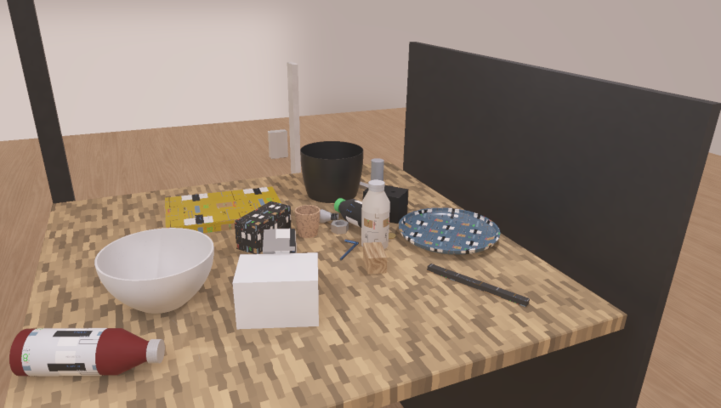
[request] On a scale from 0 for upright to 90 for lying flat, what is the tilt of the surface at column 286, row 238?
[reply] 61 degrees
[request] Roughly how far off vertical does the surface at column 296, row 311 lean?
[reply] 0 degrees
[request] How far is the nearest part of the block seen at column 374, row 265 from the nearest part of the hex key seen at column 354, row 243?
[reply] 1.2 inches
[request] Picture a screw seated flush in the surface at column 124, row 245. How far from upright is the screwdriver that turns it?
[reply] 83 degrees
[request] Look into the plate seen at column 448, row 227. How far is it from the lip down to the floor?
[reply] 0.7 inches
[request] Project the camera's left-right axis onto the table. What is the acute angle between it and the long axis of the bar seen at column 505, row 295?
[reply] 37 degrees
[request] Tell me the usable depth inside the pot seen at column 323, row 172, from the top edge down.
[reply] 4.1 inches
